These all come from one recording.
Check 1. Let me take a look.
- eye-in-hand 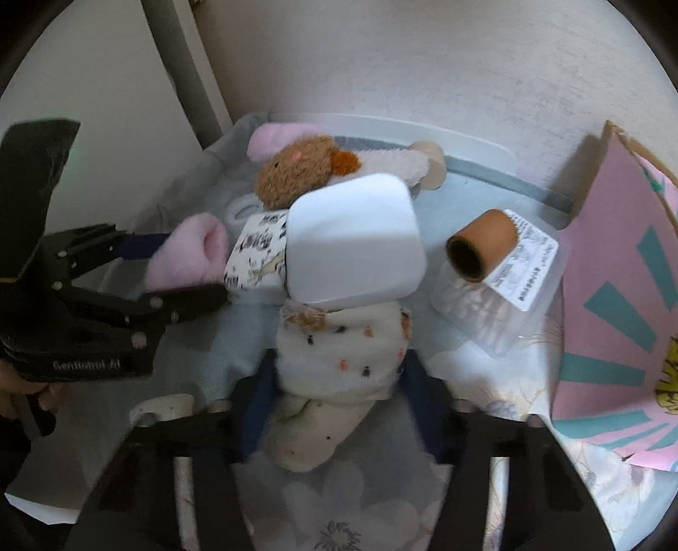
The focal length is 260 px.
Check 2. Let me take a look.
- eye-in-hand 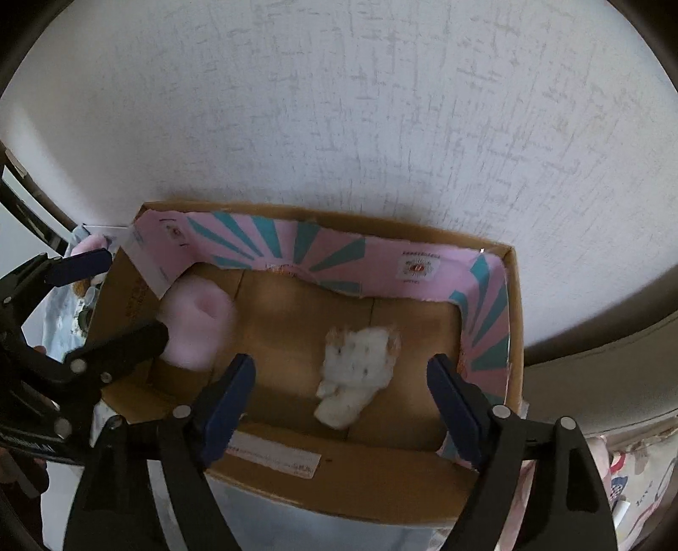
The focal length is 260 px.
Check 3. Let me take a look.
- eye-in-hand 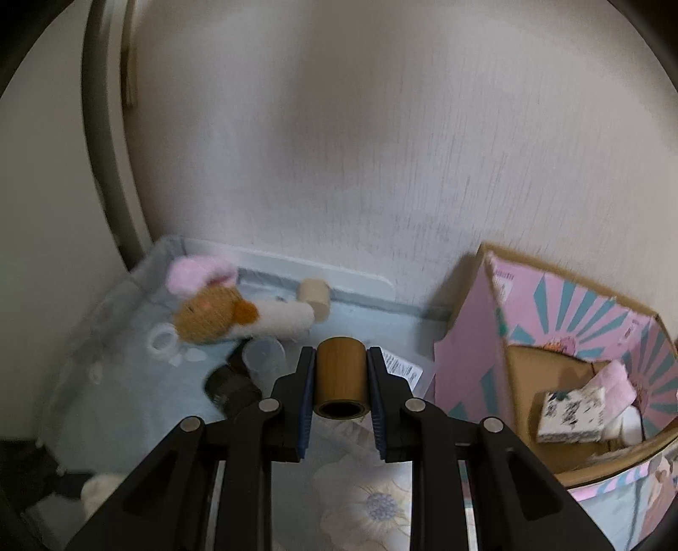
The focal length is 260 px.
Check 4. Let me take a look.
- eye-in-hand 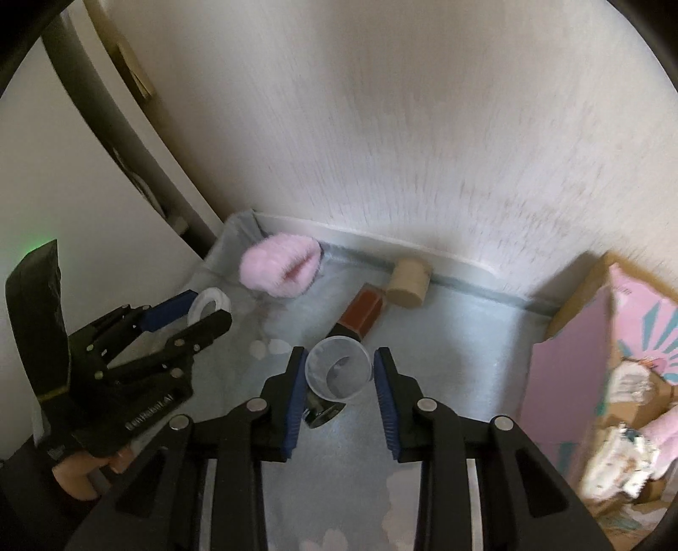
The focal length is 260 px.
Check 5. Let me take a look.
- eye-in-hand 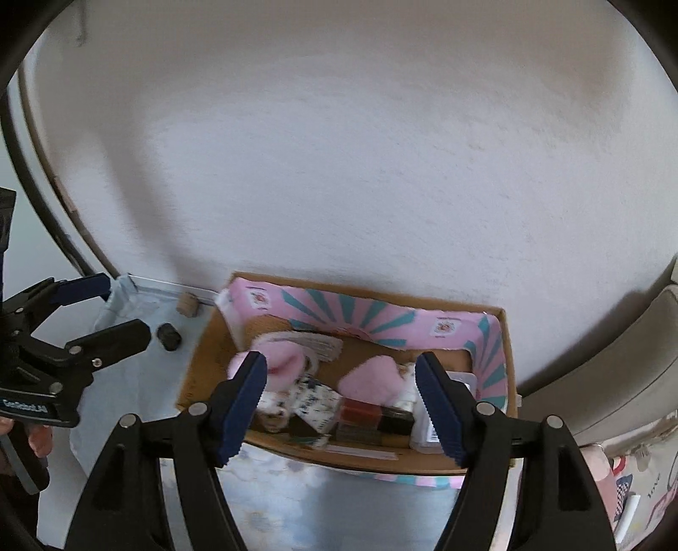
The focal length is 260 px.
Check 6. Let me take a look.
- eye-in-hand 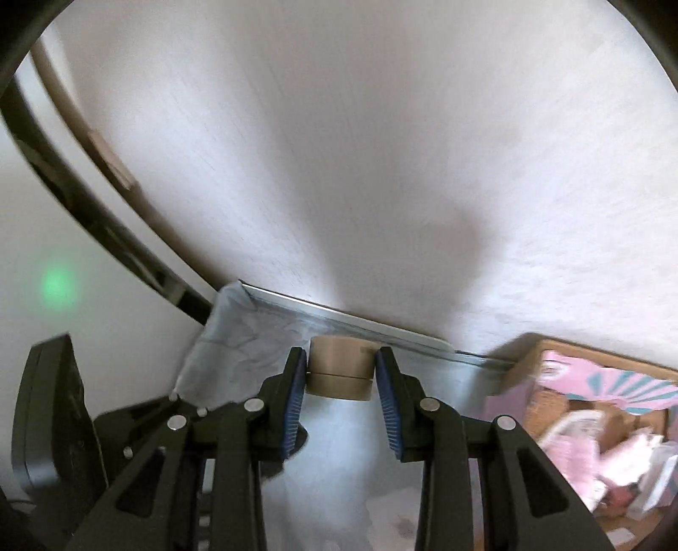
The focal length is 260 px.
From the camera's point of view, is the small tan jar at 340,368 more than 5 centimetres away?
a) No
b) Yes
b
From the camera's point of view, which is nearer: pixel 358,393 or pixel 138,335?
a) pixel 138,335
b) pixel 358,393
b
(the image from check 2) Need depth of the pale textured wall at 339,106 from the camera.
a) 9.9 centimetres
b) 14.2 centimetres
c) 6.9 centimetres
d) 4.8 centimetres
a
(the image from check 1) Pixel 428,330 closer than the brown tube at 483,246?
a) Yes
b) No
b
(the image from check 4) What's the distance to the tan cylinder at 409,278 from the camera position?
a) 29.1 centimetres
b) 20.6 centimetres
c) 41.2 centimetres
b
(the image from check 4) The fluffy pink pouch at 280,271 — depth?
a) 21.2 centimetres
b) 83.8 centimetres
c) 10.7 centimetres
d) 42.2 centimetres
a
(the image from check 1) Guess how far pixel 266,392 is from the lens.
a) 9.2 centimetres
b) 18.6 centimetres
a
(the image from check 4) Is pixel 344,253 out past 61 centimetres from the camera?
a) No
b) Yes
a
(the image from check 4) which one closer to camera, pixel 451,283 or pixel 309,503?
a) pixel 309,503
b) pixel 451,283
a
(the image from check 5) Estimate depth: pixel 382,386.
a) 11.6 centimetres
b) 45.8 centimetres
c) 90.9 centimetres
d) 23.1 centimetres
d
